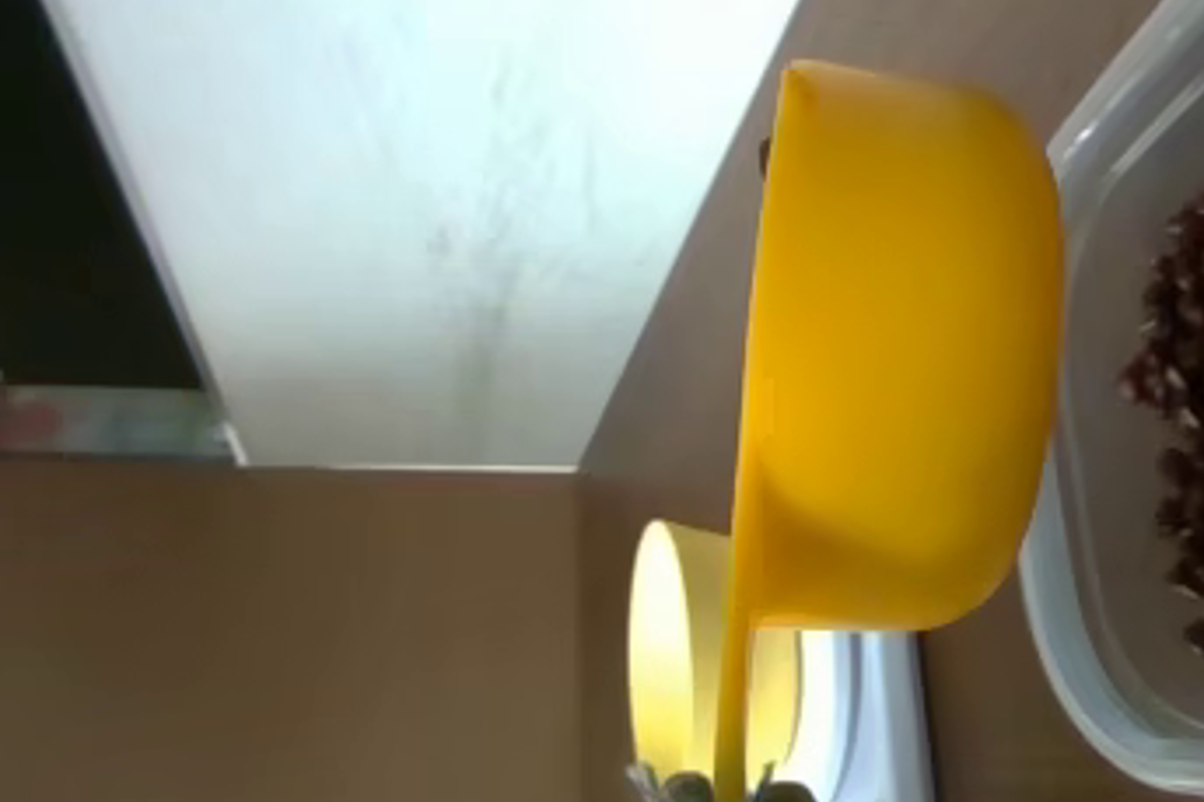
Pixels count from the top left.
**Could you tell me how long the yellow scoop at <908, 243> is in the real world? Use a full sentence.**
Judging from the image, the yellow scoop at <908, 243> is about 5.5 cm long.

